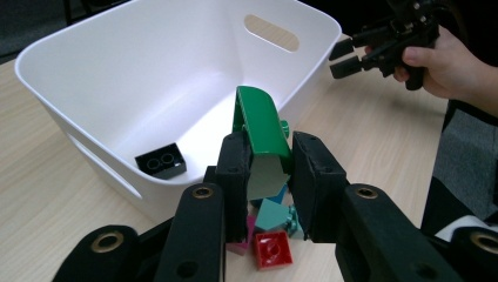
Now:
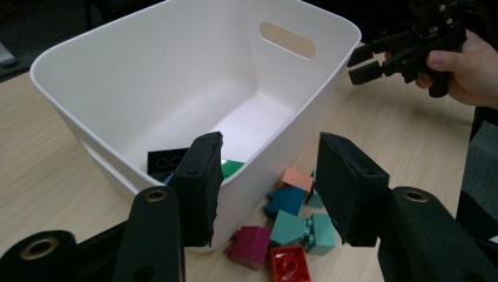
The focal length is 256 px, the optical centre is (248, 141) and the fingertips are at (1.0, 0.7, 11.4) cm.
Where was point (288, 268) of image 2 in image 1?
[272, 251]
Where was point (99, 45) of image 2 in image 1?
[84, 39]
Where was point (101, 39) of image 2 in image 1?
[86, 33]
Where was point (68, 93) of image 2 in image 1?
[54, 87]
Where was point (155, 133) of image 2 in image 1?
[142, 126]
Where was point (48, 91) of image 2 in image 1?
[34, 86]
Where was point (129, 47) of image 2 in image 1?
[115, 41]
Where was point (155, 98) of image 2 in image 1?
[141, 91]
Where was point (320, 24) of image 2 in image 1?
[302, 18]
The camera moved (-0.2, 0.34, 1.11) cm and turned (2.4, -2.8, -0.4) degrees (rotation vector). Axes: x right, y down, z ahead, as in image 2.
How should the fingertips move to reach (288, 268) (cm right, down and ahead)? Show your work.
Match in image 1: (272, 251)
Lens distortion: small
Corrected for the turn = (272, 251) rotated by (-2.4, 2.8, 0.4) degrees = (284, 265)
Disparity in x = 284 − 288 = -4 px, too small to triangulate
Depth ≈ 24.1 cm
Right of the camera = (x − centre x) × depth / focal length = (288 − 248) × 24.1 / 256 = 3.8 cm
Down from the camera = (y − centre y) × depth / focal length = (268 − 141) × 24.1 / 256 = 12.0 cm
Offset = (right, down, depth) − fingertips = (3.8, 12.0, 24.1) − (1.0, 0.7, 11.4) = (2.8, 11.3, 12.7) cm
Between the fingers? no
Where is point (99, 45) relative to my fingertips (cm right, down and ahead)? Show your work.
Match in image 1: (84, 39)
Lens distortion: small
Corrected for the turn = (84, 39) rotated by (-2.4, 2.8, 0.4) degrees = (104, 53)
Disparity in y = 53 − 45 = 8 px, too small to triangulate
Depth ≈ 22.0 cm
Right of the camera ≈ -13.0 cm
Down from the camera ≈ -8.3 cm
Offset = (right, down, depth) − fingertips = (-13.0, -8.3, 22.0) − (1.0, 0.7, 11.4) = (-14.0, -9.0, 10.6) cm
Between the fingers? no
